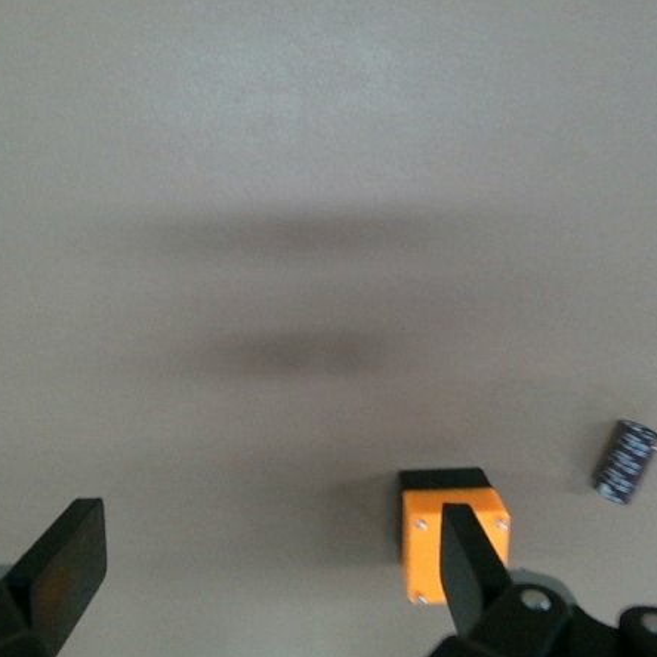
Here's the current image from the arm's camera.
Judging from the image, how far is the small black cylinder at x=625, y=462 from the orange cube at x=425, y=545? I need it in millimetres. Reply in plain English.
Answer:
Straight-line distance, the small black cylinder at x=625, y=462 to the orange cube at x=425, y=545: 174 mm.
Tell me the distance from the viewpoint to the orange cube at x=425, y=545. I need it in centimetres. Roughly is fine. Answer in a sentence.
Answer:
The camera is separated from the orange cube at x=425, y=545 by 43 cm.
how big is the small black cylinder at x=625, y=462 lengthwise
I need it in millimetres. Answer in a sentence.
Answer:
The overall length of the small black cylinder at x=625, y=462 works out to 67 mm.
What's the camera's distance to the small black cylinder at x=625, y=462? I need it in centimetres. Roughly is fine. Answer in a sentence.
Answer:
The small black cylinder at x=625, y=462 lies at roughly 45 cm from the camera.
